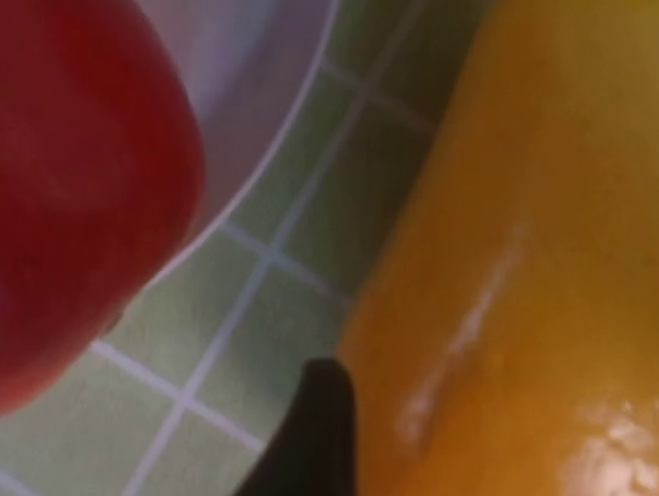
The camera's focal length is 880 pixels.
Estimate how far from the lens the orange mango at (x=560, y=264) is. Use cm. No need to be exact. 15 cm.
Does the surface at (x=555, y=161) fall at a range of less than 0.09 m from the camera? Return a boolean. False
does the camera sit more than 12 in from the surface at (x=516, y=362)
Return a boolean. False
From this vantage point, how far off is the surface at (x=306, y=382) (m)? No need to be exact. 0.11 m.
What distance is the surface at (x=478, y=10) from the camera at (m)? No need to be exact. 0.20 m.
